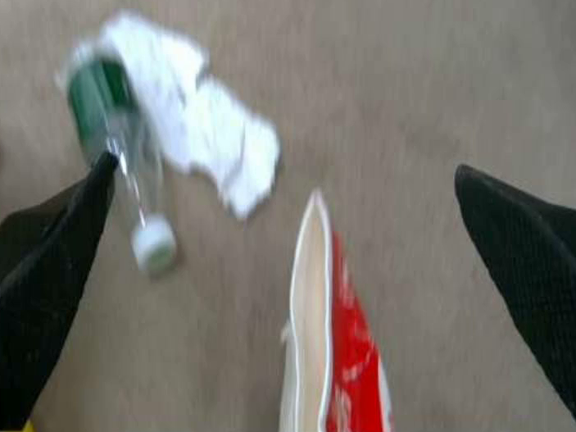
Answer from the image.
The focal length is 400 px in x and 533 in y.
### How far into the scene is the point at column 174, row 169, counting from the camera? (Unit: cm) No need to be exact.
33 centimetres

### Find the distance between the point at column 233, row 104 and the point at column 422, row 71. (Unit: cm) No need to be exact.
20 centimetres

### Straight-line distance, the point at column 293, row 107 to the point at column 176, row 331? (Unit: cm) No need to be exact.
19 centimetres

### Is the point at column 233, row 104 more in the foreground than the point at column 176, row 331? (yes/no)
No

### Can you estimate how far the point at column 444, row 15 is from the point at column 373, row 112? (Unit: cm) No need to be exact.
16 centimetres

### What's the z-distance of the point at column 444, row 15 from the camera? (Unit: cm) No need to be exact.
47 centimetres

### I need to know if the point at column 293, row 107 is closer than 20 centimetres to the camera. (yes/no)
No

